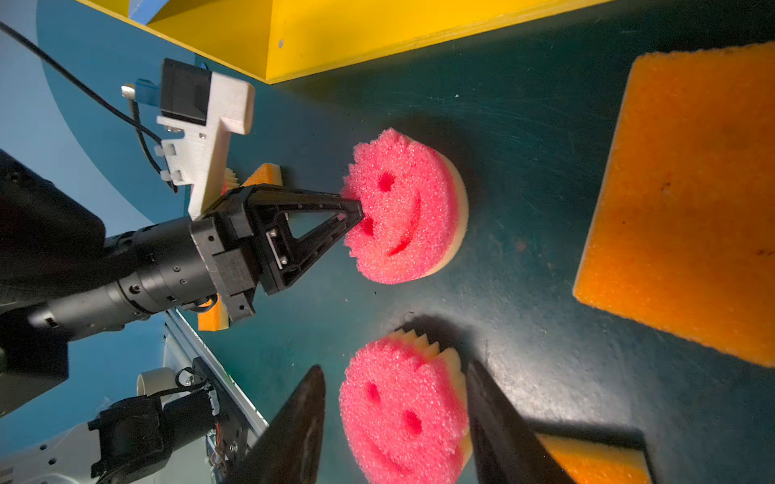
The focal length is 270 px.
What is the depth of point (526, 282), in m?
0.176
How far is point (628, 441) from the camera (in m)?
0.144
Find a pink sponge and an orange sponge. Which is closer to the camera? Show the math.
Pink sponge: at (405, 182), depth ≈ 18.6 cm
Orange sponge: at (676, 268), depth ≈ 12.1 cm
Compare the depths: 12.1 < 18.6
Closer to the camera: orange sponge
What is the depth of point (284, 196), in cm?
18.8
